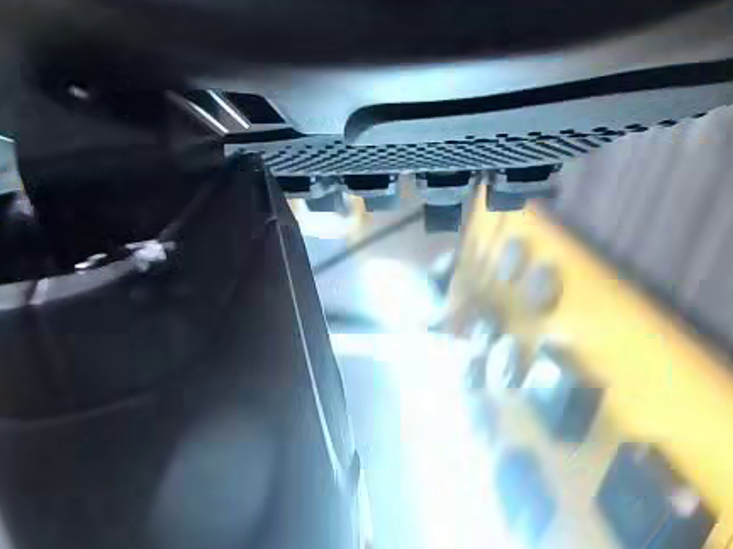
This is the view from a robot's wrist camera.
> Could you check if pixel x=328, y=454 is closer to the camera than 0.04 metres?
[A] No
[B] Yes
A
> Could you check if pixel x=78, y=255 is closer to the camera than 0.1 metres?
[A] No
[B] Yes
B
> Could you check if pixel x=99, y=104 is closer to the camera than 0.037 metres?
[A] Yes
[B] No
B
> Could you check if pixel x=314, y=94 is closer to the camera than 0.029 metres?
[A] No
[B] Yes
A
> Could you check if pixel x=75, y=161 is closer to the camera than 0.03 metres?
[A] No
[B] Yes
A
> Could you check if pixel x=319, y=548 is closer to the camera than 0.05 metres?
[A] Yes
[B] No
B
